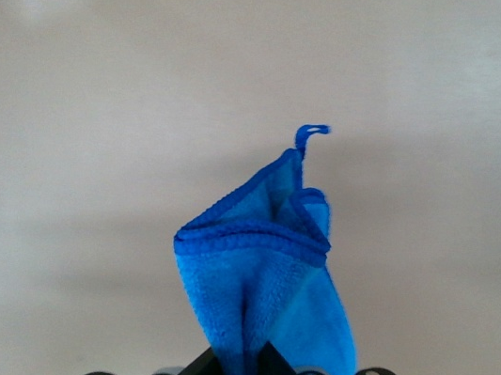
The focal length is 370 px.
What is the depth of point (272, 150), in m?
0.442
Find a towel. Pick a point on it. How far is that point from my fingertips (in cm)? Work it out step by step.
Where the fingertips would meet: at (244, 349), depth ~ 16.4 cm
Towel: at (252, 255), depth ~ 13.2 cm
Forward = object depth - fingertip depth = 13.2 - 16.4 = -3.2 cm
Right of the fingertips ~ 0.5 cm
Down from the fingertips ~ -4.6 cm
Total distance = sqrt(forward**2 + right**2 + down**2) = sqrt((-3.2)**2 + 0.5**2 + (-4.6)**2) = 5.6 cm
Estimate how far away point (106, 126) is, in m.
0.529
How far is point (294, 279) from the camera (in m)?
0.136
